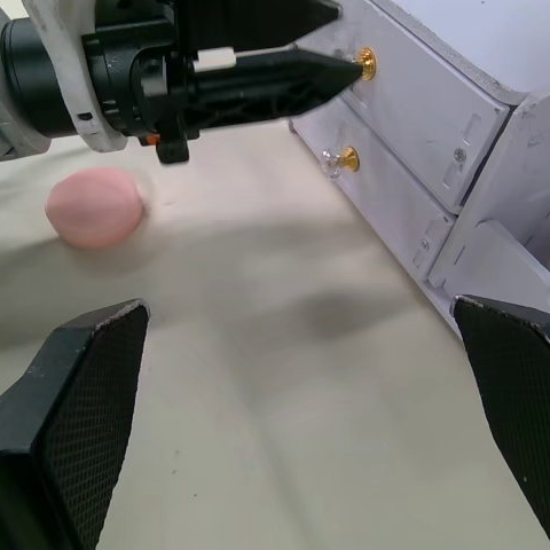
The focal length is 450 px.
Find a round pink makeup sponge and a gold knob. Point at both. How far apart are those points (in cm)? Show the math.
Round pink makeup sponge: pixel (94, 209), depth ≈ 25.9 cm
Gold knob: pixel (367, 57), depth ≈ 18.5 cm
Offset in the image plane ≈ 14.9 cm
Depth offset = 25.9 - 18.5 = 7.4 cm
Distance = sqrt(offset in the image plane^2 + depth offset^2) = sqrt(14.9^2 + 7.4^2) = 16.6 cm
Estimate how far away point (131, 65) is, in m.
0.153
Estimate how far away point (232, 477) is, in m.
0.185
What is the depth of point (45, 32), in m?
0.141
